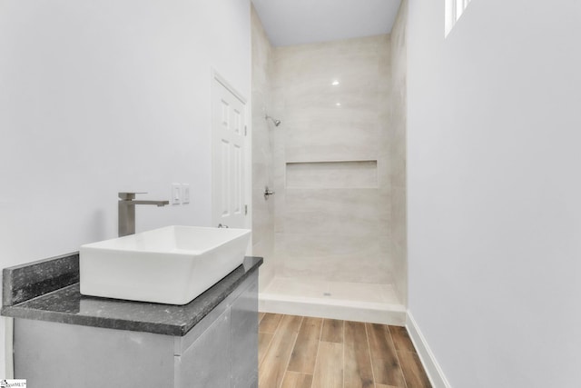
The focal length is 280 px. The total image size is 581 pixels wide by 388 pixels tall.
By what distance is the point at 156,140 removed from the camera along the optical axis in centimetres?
139

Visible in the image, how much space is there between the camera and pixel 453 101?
1.41 metres

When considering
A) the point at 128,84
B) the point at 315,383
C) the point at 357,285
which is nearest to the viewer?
the point at 128,84

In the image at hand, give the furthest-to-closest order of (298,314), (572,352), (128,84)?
(298,314), (128,84), (572,352)

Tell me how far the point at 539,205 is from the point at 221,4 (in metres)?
2.26

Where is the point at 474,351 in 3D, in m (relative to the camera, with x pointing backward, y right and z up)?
(-1.19, 0.79, -0.67)

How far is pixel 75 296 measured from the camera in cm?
82

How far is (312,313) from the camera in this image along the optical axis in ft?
8.45

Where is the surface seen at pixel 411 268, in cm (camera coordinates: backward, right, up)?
(-226, 98, -60)

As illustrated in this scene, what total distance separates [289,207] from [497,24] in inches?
105

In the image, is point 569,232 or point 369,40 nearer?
point 569,232

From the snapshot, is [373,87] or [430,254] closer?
[430,254]

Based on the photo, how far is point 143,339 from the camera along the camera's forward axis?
0.68 metres

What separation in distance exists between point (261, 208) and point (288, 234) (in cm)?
66

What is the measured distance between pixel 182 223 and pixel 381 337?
178cm

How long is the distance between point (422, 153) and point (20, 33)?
2.05 metres

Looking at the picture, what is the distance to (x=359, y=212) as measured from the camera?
3.28 metres

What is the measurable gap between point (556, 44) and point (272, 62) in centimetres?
307

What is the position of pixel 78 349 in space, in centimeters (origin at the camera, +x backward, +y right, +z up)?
(-72, -55, -40)

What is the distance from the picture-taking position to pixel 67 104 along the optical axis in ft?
3.10

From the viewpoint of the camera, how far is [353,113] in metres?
3.26

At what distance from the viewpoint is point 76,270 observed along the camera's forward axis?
3.07ft

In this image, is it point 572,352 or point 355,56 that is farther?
point 355,56
